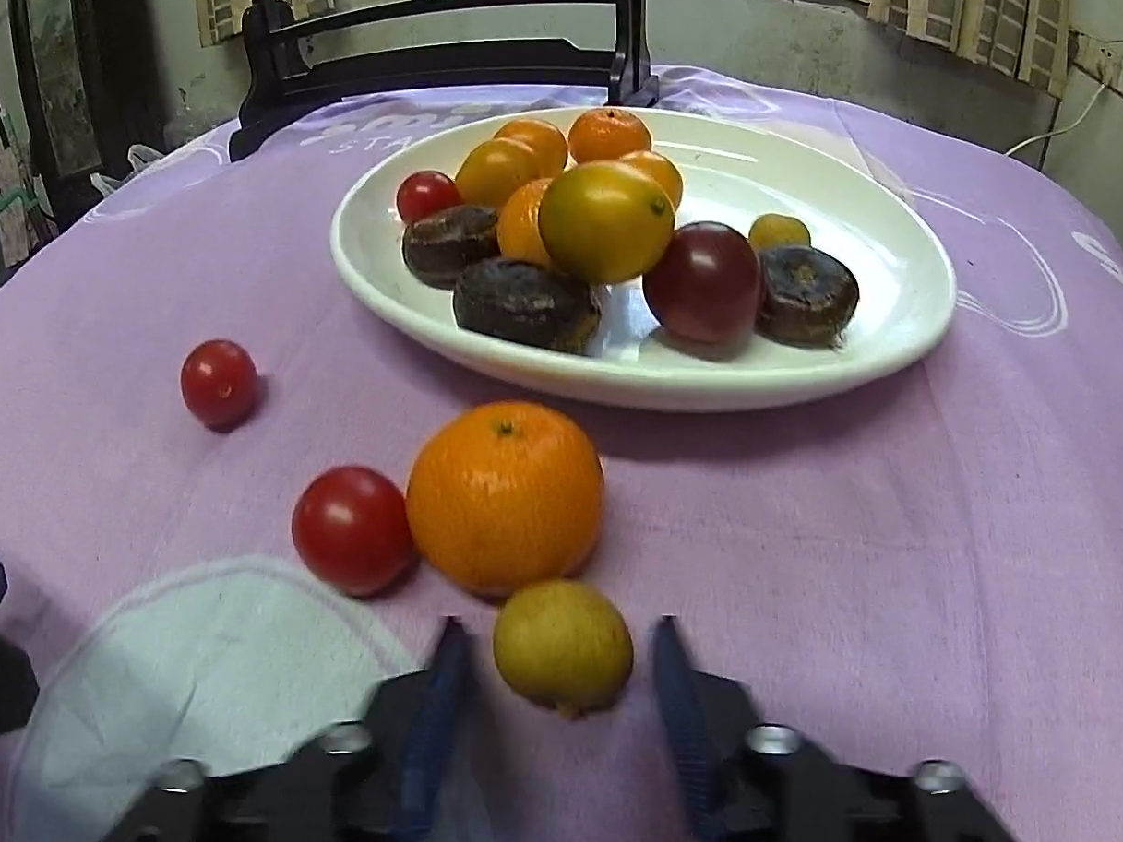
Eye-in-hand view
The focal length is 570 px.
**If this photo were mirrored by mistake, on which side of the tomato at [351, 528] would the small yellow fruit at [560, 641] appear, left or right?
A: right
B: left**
B

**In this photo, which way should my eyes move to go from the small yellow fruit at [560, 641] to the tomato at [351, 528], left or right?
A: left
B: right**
A

